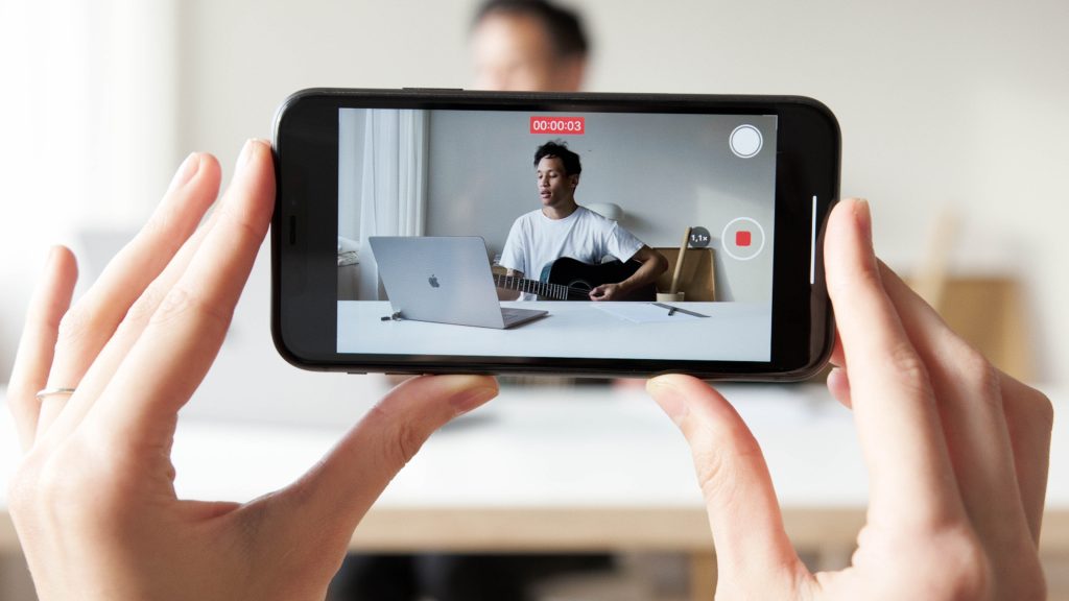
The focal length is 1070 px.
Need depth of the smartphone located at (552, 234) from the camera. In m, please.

Its depth is about 0.29 m.

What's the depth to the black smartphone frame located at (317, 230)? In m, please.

Close to 0.29 m.

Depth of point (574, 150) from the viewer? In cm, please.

Estimated at 29 cm.

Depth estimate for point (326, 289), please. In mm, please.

292 mm, roughly.

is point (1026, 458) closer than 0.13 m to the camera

no

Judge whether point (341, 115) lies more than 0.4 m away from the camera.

no

